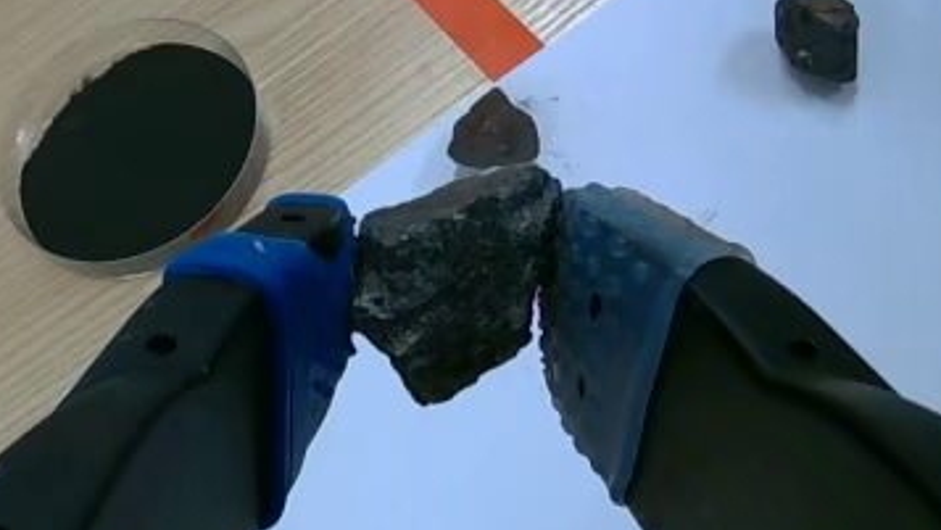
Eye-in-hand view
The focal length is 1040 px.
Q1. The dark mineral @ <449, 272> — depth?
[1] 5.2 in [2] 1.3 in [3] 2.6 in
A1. [1]

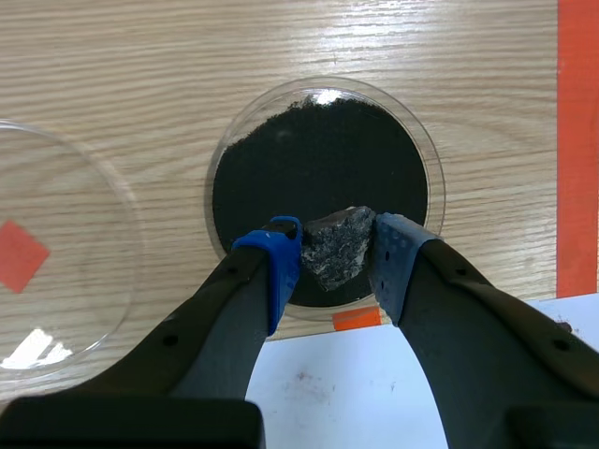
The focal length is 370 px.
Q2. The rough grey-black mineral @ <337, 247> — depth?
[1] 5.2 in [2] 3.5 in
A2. [1]

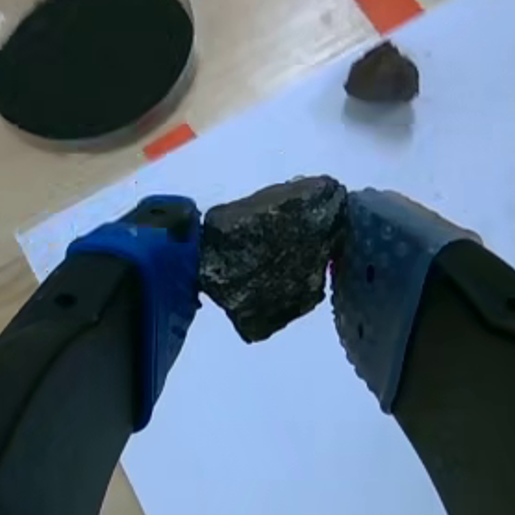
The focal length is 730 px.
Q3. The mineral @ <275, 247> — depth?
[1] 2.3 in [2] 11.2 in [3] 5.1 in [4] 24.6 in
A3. [3]

